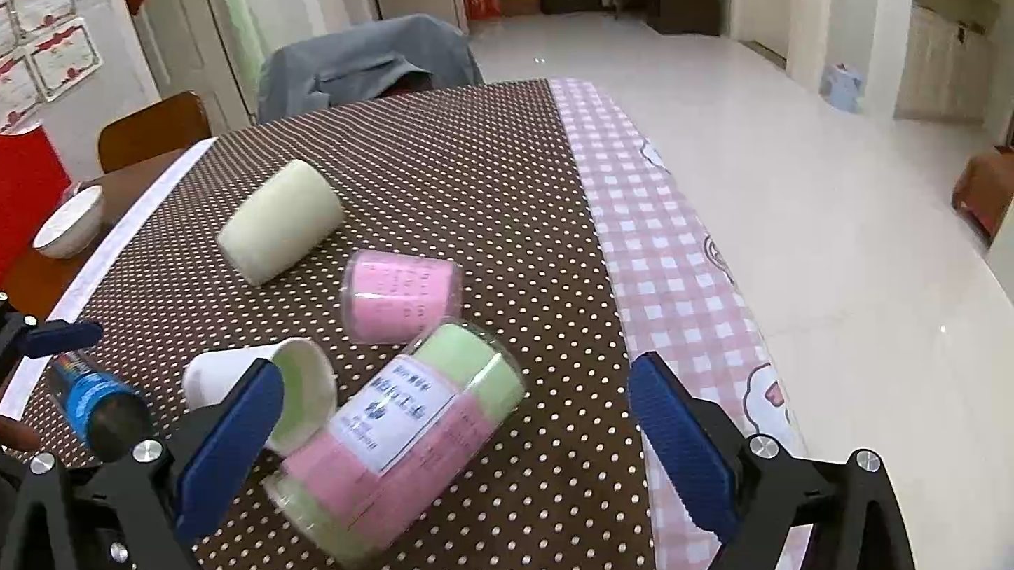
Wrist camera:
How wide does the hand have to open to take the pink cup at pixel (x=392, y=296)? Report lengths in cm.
7.4cm.
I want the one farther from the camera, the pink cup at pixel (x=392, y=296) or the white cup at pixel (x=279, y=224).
The white cup.
